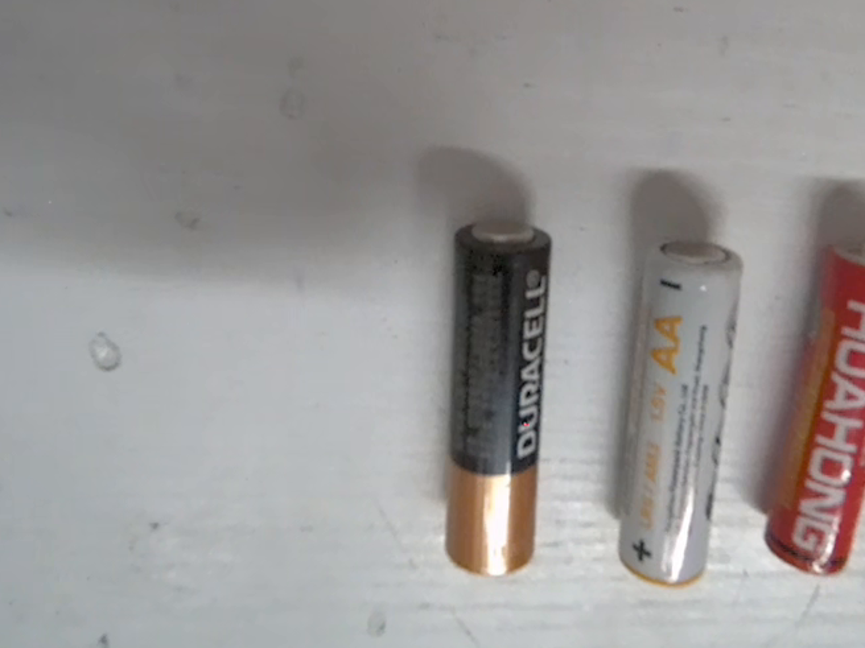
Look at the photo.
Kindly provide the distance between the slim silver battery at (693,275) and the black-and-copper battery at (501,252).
Roughly 1.1 in in a straight line.
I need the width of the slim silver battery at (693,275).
About 0.5 in, judging by the image.
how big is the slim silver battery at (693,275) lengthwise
Probably 1.9 in.
